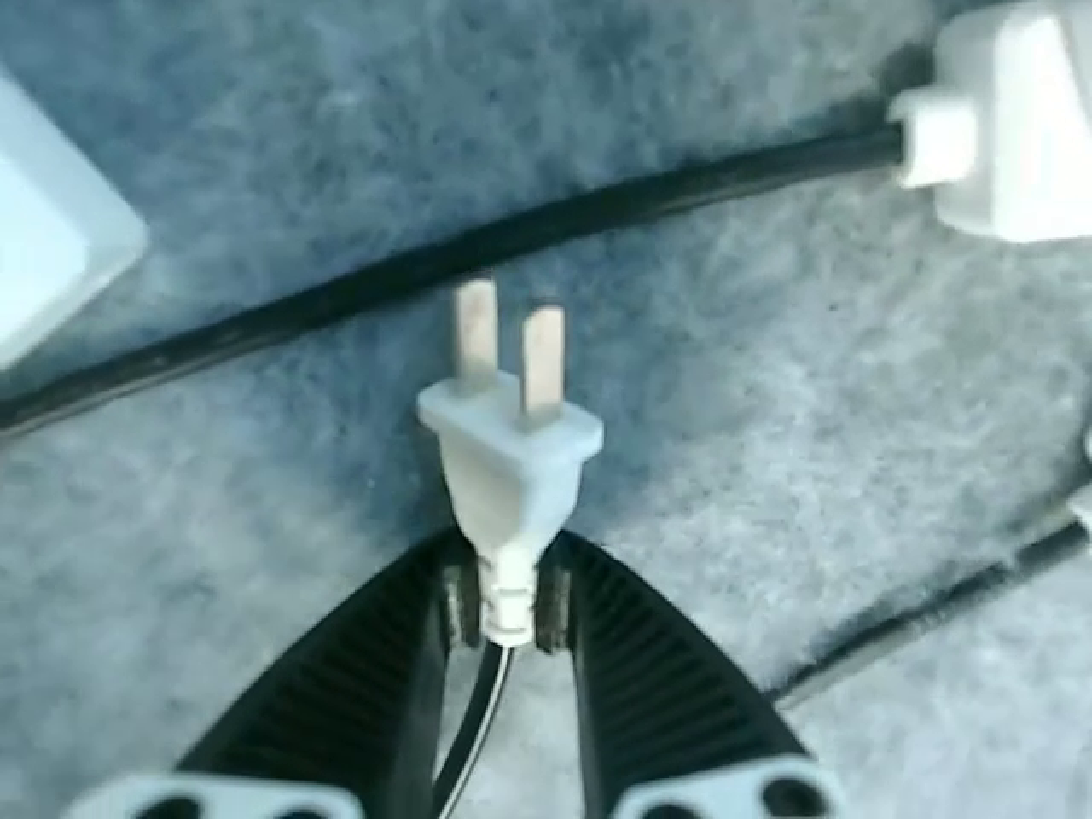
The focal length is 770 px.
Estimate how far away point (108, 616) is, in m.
0.12
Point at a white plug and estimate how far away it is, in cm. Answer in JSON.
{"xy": [517, 444], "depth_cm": 9.5}
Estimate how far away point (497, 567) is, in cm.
10.9
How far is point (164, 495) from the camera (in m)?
0.12
